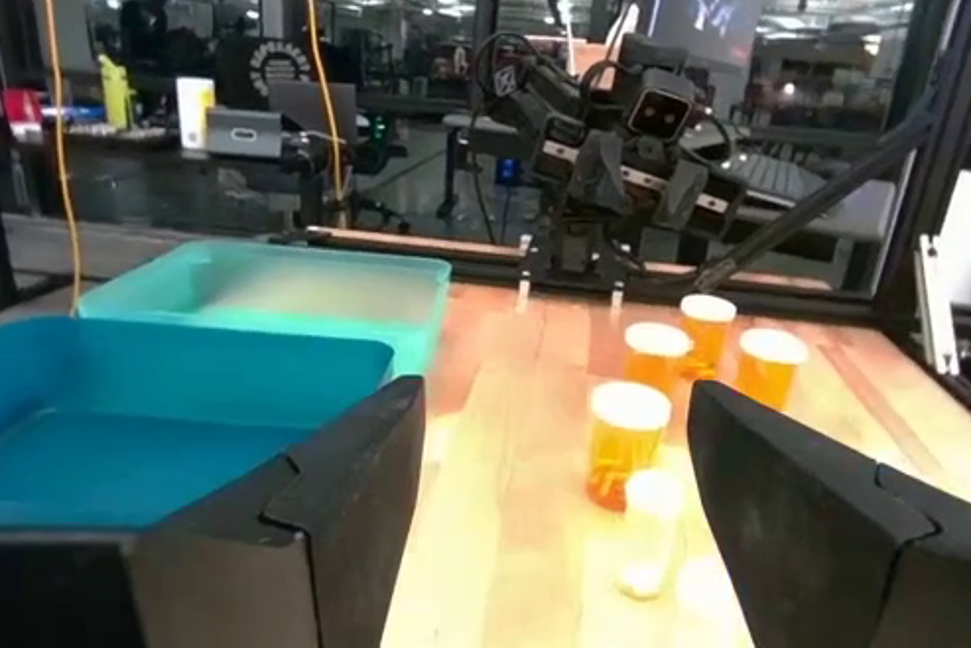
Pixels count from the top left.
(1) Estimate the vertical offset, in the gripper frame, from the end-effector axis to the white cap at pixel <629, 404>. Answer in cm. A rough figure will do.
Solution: 13 cm down
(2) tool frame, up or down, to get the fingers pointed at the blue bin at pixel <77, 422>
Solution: down
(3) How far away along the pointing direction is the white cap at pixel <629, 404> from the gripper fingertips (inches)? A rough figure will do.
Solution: 9 in
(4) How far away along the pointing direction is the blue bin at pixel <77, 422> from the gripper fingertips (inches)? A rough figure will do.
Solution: 11 in
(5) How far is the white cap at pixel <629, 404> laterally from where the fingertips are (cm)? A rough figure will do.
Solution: 6 cm to the right
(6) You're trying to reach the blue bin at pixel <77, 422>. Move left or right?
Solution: left
